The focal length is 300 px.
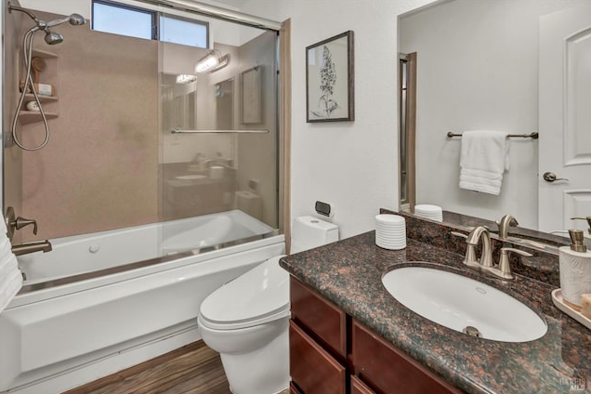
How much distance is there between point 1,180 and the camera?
1.39 meters

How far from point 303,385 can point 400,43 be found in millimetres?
1390

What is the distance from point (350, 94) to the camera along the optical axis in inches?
61.3

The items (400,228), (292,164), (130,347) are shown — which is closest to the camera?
(400,228)

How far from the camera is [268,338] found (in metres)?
1.43

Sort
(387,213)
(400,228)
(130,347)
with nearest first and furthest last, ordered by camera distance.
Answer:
(400,228) → (387,213) → (130,347)

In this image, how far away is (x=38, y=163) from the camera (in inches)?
80.9

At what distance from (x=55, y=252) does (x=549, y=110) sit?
2.55 meters

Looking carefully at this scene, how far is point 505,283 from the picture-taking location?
897 millimetres

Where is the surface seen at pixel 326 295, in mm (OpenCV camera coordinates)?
(89, 283, 870)

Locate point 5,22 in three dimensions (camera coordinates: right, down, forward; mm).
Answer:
(-1329, -798, 1392)

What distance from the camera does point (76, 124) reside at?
217cm

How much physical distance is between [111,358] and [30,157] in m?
1.42

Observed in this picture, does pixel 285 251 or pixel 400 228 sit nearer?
pixel 400 228

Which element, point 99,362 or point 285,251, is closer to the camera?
point 99,362

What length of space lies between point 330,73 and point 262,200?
103 cm

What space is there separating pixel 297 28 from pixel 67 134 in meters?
1.75

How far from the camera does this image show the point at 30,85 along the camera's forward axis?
71.6 inches

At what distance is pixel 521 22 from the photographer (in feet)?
3.06

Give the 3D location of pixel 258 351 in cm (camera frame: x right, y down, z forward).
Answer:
(-18, 74, 146)

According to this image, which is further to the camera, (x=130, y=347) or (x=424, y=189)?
(x=130, y=347)

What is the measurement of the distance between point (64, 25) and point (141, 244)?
1583 millimetres

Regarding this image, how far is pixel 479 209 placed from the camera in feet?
3.59
